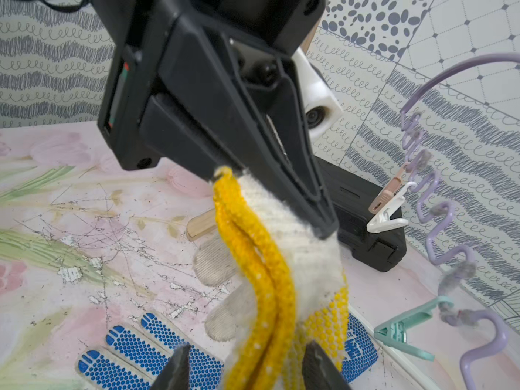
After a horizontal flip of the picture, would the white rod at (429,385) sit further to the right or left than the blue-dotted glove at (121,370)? left
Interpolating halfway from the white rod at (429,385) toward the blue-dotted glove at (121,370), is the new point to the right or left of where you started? left
